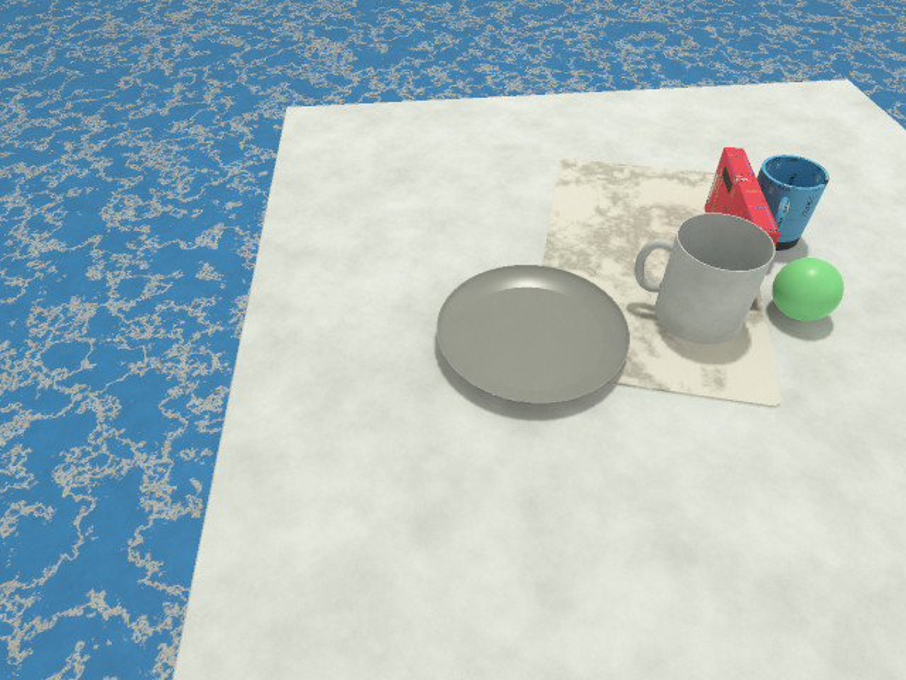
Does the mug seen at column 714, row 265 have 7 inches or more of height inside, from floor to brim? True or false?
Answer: False.
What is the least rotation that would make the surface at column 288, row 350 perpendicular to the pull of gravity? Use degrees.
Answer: 0 deg.
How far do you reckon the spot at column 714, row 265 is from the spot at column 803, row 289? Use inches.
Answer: 4 inches.
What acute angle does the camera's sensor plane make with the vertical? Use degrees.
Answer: 47 deg.
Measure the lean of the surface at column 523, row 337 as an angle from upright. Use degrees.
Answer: 90 deg.
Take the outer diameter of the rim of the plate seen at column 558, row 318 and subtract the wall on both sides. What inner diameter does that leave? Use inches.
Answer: 8 inches.
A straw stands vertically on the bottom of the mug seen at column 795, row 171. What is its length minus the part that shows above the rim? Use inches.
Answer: 3 inches.
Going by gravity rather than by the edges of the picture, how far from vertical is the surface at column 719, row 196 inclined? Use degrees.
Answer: 0 deg.
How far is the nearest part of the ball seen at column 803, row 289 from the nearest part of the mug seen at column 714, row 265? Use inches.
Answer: 1 inch.
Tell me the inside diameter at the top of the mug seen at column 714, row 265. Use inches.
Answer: 4 inches.
